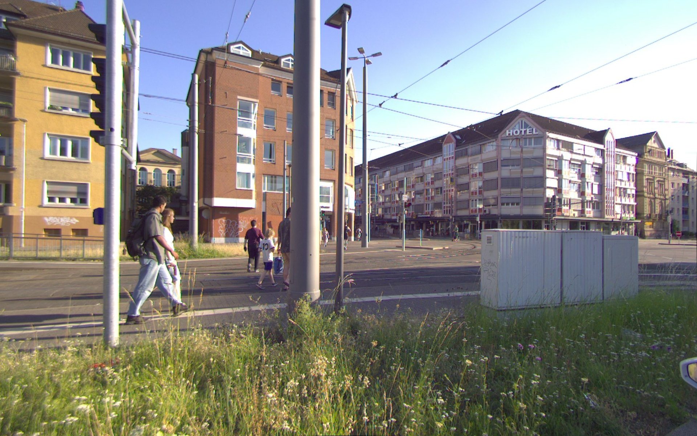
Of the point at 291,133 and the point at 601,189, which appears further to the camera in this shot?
the point at 601,189

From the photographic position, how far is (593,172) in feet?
212

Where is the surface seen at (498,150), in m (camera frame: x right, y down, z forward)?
(23.97, -11.01, 58.26)

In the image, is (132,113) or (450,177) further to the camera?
(450,177)

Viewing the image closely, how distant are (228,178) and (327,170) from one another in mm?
10783

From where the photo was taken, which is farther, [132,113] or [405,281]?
[405,281]

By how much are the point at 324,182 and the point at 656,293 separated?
3453cm

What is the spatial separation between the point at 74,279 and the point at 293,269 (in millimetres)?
7625

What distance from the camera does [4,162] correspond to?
25.1m

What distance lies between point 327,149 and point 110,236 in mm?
36789

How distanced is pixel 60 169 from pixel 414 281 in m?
29.5

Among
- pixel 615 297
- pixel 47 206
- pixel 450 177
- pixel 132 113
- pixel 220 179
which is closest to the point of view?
pixel 615 297

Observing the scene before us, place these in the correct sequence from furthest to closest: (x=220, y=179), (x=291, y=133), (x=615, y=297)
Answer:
(x=220, y=179) > (x=615, y=297) > (x=291, y=133)

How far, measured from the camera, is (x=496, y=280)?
196 inches

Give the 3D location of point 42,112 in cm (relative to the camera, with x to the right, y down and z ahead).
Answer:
(-2251, -754, 2606)

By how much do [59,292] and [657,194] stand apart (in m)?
101

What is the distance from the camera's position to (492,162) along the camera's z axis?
195 feet

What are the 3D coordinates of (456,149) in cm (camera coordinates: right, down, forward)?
(1975, -1292, 6729)

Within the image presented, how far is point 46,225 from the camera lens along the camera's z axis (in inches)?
1029

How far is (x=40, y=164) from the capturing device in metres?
26.0

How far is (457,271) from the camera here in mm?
11236

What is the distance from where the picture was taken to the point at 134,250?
5.06 metres

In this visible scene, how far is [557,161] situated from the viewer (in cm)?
5870
